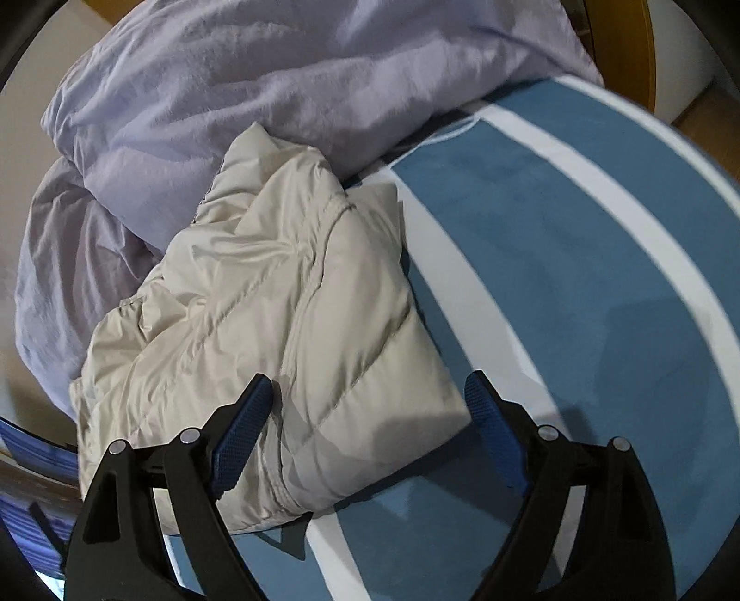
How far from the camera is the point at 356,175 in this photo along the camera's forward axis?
25.5cm

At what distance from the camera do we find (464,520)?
10.3cm

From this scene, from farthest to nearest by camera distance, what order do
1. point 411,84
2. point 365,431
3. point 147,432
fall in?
point 411,84 → point 147,432 → point 365,431

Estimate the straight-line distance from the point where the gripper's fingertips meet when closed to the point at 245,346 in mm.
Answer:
64

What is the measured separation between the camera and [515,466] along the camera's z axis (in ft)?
0.21

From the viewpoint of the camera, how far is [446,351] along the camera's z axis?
0.489 feet

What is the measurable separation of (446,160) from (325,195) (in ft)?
0.39

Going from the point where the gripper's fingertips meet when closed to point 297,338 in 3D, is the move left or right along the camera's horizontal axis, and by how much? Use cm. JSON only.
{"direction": "left", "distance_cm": 3.3}

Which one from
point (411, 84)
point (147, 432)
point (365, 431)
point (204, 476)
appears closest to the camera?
point (204, 476)

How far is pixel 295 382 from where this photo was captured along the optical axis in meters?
0.12

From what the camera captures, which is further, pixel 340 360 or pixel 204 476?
pixel 340 360

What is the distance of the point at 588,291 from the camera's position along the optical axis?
0.12m

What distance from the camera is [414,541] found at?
108 mm

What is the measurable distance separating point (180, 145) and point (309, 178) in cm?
13.6

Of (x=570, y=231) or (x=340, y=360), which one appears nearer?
(x=340, y=360)

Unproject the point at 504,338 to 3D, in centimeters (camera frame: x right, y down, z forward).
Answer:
(7.0, 2.0, 13.6)

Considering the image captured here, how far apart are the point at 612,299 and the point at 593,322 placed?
0.02m

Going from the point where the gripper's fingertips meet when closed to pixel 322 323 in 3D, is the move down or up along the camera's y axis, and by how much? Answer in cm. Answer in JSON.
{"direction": "up", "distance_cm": 2.7}

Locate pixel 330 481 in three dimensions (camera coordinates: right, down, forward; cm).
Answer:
(-1.7, 7.7, 10.3)

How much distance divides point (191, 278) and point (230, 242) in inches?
2.24

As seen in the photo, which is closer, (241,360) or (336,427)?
(336,427)

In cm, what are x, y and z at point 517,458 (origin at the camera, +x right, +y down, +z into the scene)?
(4.2, 4.5, 6.4)

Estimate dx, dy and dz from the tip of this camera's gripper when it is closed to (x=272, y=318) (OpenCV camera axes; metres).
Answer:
(-0.048, -0.028, 0.002)

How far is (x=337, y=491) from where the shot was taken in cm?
10.6

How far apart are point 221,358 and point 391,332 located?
0.297 feet

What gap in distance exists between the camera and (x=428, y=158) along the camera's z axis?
0.726 feet

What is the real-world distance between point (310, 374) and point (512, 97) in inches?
12.15
